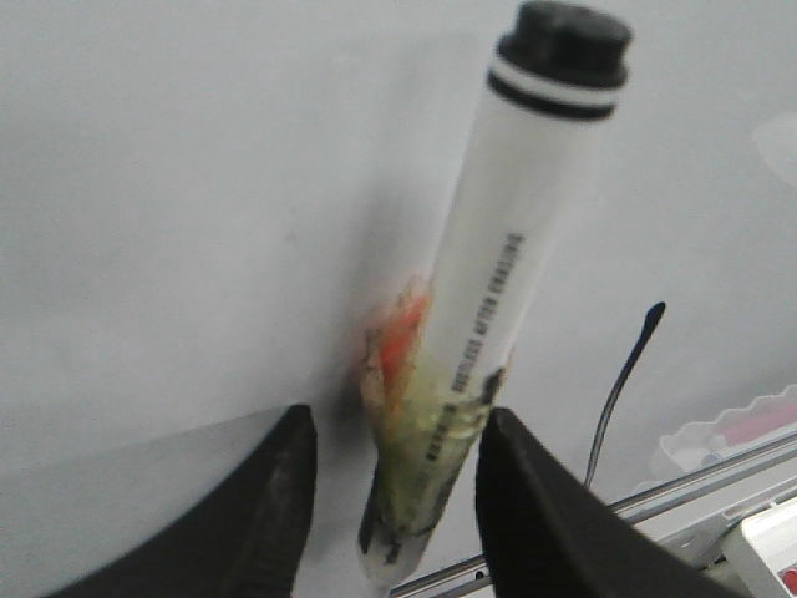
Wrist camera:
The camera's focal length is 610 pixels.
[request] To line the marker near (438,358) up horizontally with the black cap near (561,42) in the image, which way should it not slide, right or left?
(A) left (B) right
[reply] A
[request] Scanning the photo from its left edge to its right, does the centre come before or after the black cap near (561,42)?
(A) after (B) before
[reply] B
